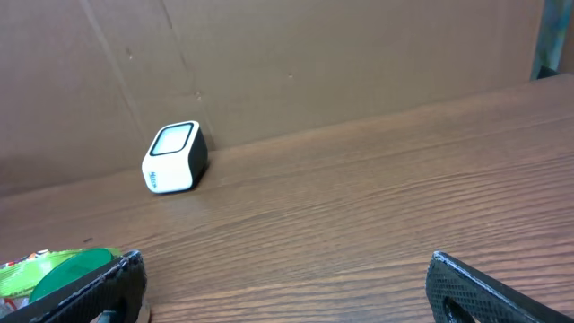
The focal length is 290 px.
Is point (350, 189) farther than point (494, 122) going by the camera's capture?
No

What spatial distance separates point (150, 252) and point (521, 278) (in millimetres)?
408

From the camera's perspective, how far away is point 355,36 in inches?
21.30

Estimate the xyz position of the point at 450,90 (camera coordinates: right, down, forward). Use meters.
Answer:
(0.338, -0.142, 0.587)

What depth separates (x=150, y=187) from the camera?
511 millimetres

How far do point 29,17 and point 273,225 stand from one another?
0.592 m

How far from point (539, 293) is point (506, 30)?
1.663 ft

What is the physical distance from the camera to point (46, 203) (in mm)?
611

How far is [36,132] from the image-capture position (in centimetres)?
63.4

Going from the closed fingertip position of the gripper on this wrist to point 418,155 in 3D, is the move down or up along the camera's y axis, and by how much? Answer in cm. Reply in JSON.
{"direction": "up", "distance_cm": 4.2}

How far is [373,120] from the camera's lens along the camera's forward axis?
1.934 feet

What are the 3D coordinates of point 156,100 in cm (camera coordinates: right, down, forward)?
(-26.5, -12.5, 60.0)

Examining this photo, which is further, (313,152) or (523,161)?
(313,152)

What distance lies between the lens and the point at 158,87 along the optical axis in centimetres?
58.8

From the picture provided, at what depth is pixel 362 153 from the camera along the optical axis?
485 mm

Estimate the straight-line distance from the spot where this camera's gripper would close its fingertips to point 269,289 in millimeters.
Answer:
222

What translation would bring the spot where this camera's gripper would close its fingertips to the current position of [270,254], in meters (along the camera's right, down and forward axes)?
(-0.016, 0.074, 0.241)

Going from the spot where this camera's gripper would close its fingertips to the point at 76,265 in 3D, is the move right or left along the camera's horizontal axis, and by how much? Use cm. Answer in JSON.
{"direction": "left", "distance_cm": 18.7}

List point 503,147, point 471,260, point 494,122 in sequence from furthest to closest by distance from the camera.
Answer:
1. point 494,122
2. point 503,147
3. point 471,260

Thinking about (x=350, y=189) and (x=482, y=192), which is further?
(x=350, y=189)

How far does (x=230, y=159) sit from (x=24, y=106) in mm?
455

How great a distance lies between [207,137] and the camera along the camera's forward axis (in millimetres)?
639

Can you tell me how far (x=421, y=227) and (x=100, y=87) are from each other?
2.069 feet

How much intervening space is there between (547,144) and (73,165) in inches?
35.34

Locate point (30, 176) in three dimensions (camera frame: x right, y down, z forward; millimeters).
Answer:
(-604, 38, 686)

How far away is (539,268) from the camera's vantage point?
24.8 cm

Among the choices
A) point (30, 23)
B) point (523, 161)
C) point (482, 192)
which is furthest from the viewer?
point (30, 23)
